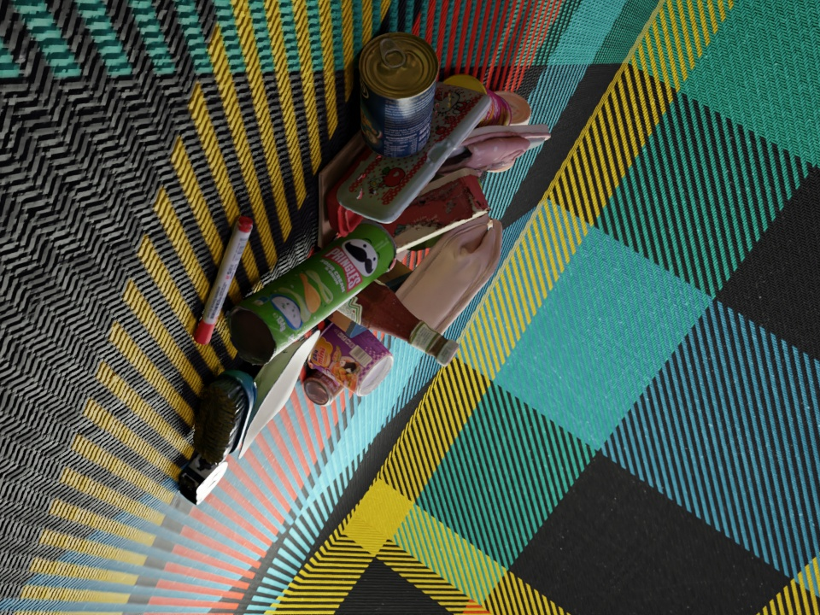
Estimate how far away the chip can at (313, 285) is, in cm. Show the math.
Edges: (234, 347), (387, 231)
Real span parallel to the image plane ≈ 21.9 cm
Span in the image = sqrt((387 - 234)^2 + (347 - 231)^2) = 192 px
Focal length ≈ 780 px
Depth = focal length * real span / span in the image = 780 * 21.9 / 192 = 89.0 cm
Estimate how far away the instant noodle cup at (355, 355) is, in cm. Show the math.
Edges: (320, 335), (388, 374)
Real span parallel to the image plane ≈ 12.3 cm
Span in the image = sqrt((388 - 320)^2 + (374 - 335)^2) = 78 px
Depth = focal length * real span / span in the image = 780 * 12.3 / 78 = 123.0 cm
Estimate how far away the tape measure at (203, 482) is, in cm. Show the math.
Edges: (225, 460), (193, 504)
Real span parallel to the image plane ≈ 7.1 cm
Span in the image = sqrt((225 - 193)^2 + (504 - 460)^2) = 54 px
Depth = focal length * real span / span in the image = 780 * 7.1 / 54 = 102.6 cm
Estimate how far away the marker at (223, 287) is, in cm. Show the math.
Edges: (247, 216), (199, 344)
Real span parallel to the image plane ≈ 13.0 cm
Span in the image = sqrt((247 - 199)^2 + (344 - 216)^2) = 137 px
Depth = focal length * real span / span in the image = 780 * 13.0 / 137 = 74.0 cm
